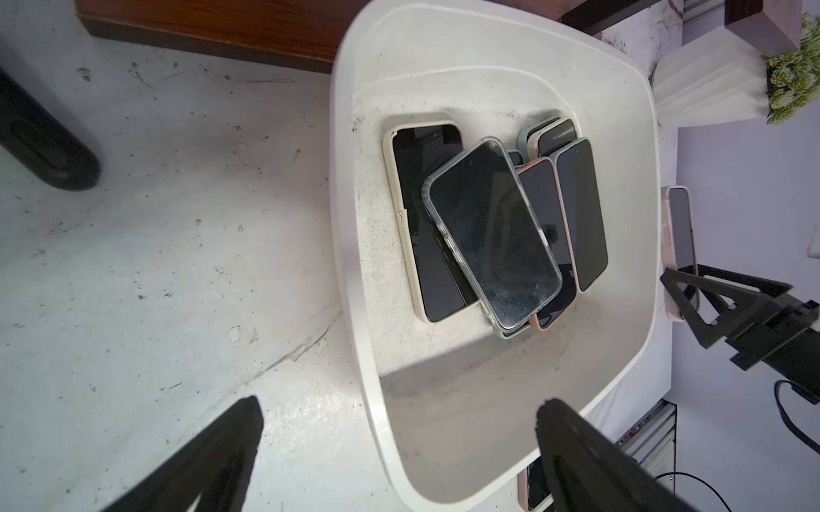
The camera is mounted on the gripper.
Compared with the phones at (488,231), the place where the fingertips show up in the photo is lower.
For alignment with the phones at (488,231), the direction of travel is right.
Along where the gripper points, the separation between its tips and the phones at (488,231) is 0.162 m.
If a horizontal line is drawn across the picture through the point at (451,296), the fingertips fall below it.
